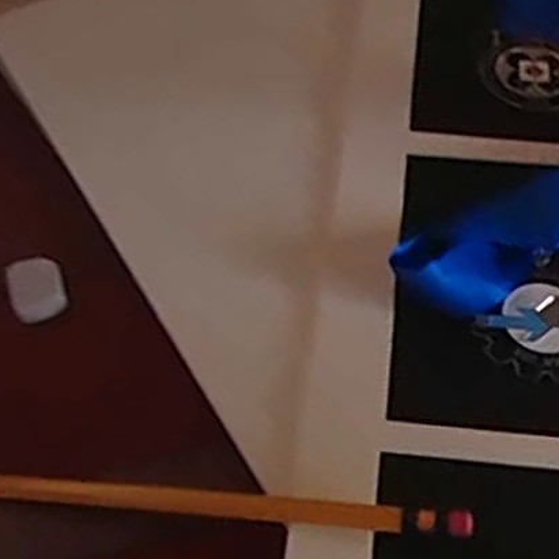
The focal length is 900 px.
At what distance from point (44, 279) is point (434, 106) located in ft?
0.56

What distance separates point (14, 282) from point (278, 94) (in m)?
0.13

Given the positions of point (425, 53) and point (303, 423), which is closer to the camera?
point (303, 423)

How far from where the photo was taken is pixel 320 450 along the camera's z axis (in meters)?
0.29

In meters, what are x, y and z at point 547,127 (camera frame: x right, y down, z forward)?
(0.110, -0.062, 0.364)

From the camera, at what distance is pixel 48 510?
0.947 feet

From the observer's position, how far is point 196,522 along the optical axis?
0.28 metres

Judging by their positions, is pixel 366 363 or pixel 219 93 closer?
pixel 366 363

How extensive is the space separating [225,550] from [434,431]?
0.245 ft

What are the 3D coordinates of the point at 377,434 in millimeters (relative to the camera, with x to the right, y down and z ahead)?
(31, 49, 290)

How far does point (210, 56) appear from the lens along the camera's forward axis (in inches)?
15.19

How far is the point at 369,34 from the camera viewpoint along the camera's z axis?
1.329 ft

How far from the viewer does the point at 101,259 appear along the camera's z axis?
0.35 m

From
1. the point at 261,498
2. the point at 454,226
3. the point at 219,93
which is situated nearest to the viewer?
the point at 261,498

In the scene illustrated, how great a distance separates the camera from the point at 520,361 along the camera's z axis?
0.30 meters

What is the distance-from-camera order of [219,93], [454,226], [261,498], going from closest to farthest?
[261,498], [454,226], [219,93]

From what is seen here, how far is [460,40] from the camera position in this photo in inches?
15.68

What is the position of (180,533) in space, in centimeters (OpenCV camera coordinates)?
(-2.9, 7.6, 27.5)

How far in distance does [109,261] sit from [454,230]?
0.13 meters

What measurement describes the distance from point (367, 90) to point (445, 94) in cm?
3.3

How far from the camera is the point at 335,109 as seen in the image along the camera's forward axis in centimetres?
37.8

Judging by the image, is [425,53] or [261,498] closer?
[261,498]
